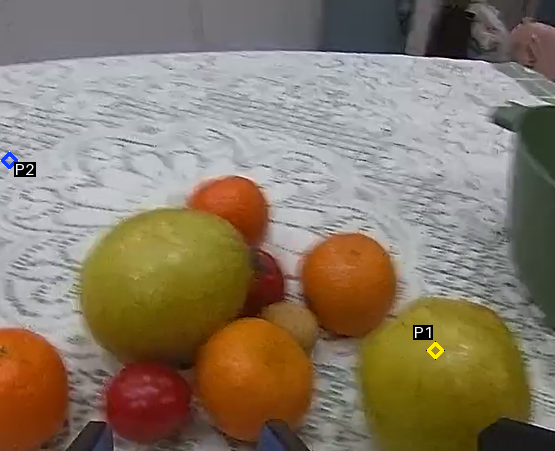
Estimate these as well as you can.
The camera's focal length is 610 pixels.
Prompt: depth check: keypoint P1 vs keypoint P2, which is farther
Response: keypoint P2

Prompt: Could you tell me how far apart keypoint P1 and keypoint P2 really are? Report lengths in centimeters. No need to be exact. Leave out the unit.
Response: 31

